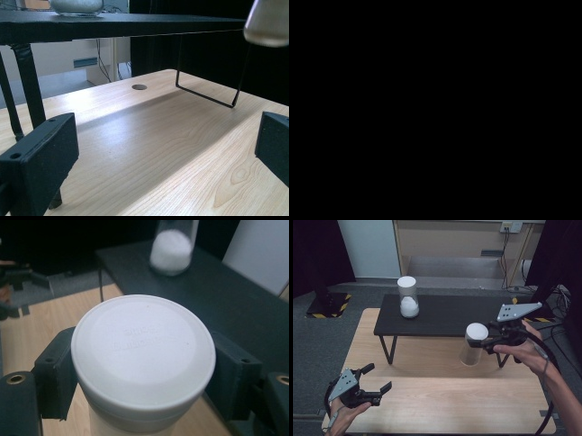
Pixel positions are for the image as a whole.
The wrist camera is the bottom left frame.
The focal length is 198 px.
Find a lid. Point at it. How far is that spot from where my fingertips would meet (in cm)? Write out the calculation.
Where the fingertips would meet: pixel (135, 338), depth ~ 11.2 cm
Lid: pixel (143, 350), depth ~ 8.7 cm
Ahead = object depth - fingertip depth = 8.7 - 11.2 = -2.5 cm
Right of the fingertips ~ 0.1 cm
Down from the fingertips ~ 0.4 cm
Distance = sqrt(ahead**2 + right**2 + down**2) = sqrt((-2.5)**2 + 0.1**2 + 0.4**2) = 2.5 cm
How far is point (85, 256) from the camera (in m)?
1.08
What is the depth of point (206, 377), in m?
0.08
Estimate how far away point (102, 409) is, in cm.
7.9
